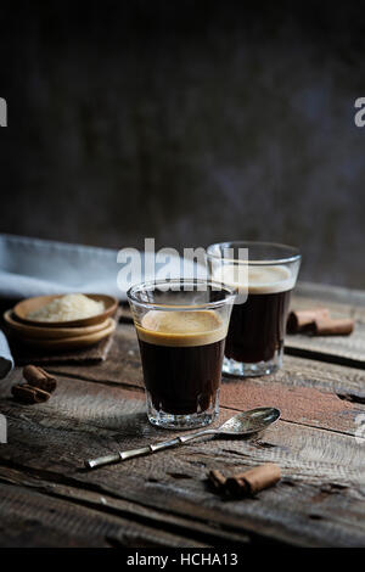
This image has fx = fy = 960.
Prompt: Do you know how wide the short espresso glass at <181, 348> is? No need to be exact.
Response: 51 mm

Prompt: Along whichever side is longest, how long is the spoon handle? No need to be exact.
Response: 75 mm

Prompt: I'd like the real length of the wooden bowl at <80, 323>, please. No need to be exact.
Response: 80 mm

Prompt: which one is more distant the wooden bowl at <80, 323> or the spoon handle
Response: the wooden bowl

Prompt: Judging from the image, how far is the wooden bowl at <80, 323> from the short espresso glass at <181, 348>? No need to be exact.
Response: 146 mm

